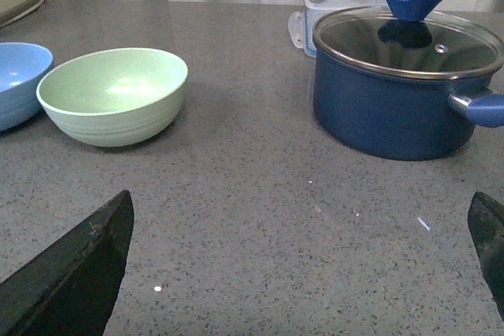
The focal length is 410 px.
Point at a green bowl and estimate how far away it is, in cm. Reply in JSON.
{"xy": [112, 97], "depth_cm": 44.1}
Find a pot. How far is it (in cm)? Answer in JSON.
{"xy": [404, 94], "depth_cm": 32.9}
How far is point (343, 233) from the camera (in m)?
0.30
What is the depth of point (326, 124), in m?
0.40
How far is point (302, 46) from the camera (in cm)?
59.9
